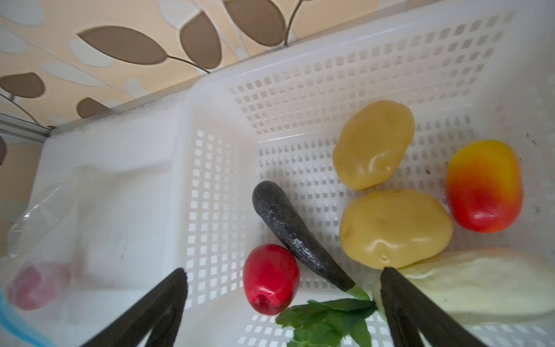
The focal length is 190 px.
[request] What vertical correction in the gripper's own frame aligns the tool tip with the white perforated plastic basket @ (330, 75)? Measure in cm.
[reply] The TCP, moving up or down in the tool frame to center on the white perforated plastic basket @ (330, 75), needs to go 7.7 centimetres up.
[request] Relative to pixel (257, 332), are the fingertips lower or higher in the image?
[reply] In the image, the fingertips appear higher than pixel (257, 332).
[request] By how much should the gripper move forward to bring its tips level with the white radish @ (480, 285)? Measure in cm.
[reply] It's 3.0 centimetres.
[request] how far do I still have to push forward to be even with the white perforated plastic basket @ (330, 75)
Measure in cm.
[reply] The white perforated plastic basket @ (330, 75) is 15.4 centimetres ahead.
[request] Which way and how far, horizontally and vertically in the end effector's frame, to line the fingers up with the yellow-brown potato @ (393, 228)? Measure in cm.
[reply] To center the yellow-brown potato @ (393, 228) on the tool axis, the gripper moves 9.4 centimetres right and 2.9 centimetres down.
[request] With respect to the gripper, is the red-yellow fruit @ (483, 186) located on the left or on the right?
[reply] Hmm, right.
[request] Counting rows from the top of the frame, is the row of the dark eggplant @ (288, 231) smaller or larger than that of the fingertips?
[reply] The row number is smaller for the dark eggplant @ (288, 231).
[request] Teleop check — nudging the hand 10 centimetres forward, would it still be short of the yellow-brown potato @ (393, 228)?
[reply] No.
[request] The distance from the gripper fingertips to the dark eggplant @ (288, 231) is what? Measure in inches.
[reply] Around 4.6 inches, I'd say.
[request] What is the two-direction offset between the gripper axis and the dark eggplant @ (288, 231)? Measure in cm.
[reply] The alignment correction needed for the dark eggplant @ (288, 231) in the gripper's own frame is 0.6 centimetres right and 6.4 centimetres down.
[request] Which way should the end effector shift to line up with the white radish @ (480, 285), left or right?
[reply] Right, judging by the image.
